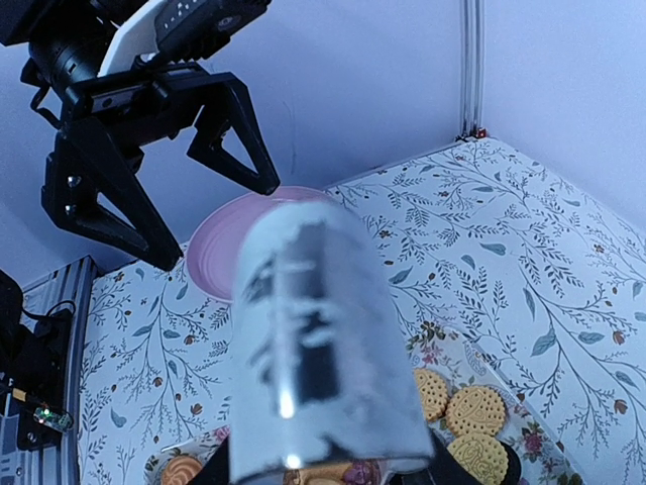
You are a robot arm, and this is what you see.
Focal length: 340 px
Turned upside down, would this picture show the brown cookie @ x=434, y=393 on the gripper's left? -> yes
Does the part of the floral tray @ x=440, y=351 fall inside the left half of the frame? -> no
